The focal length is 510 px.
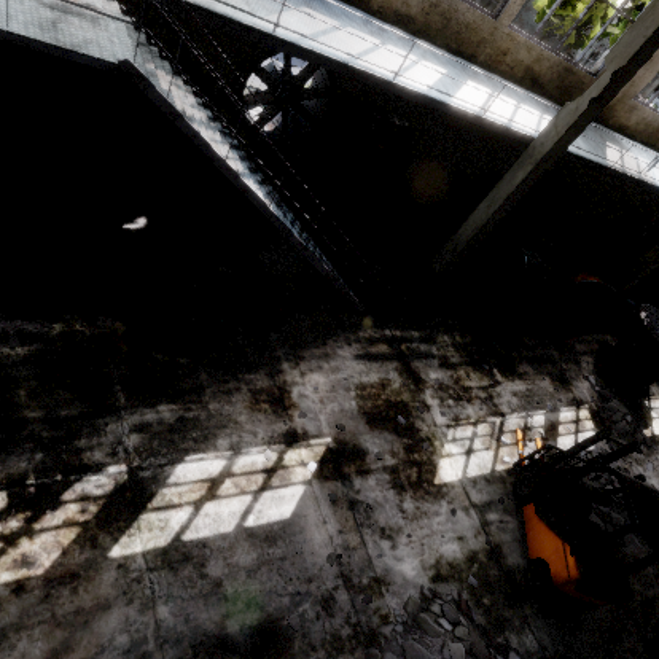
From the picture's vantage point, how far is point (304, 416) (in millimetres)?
8916

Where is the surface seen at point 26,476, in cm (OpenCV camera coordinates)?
(-380, 188, 631)

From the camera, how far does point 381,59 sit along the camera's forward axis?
947 centimetres

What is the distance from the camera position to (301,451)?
8442 millimetres

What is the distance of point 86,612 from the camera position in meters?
5.66

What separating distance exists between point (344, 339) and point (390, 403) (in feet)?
5.43

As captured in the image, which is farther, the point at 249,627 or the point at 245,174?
the point at 245,174

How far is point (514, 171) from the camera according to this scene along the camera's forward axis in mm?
11604

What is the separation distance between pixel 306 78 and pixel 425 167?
15.2 ft

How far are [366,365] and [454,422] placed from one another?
227 centimetres

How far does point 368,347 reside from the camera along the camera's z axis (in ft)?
35.7

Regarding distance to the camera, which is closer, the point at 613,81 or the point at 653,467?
the point at 613,81

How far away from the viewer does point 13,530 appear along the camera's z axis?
5870 mm

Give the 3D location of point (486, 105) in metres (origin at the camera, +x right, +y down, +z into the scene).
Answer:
(3.23, -4.52, 10.97)

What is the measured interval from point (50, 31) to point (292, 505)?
643 centimetres

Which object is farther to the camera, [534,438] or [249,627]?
[534,438]

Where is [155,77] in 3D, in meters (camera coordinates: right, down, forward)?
(-1.94, -2.77, 6.08)

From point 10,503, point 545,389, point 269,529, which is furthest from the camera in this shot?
point 545,389

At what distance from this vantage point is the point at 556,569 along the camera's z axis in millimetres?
8376

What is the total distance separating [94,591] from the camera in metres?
5.83

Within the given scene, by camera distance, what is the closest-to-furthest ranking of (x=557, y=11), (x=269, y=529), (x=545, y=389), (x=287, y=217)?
1. (x=269, y=529)
2. (x=287, y=217)
3. (x=545, y=389)
4. (x=557, y=11)

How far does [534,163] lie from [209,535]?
32.2ft

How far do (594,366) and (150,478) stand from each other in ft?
43.9
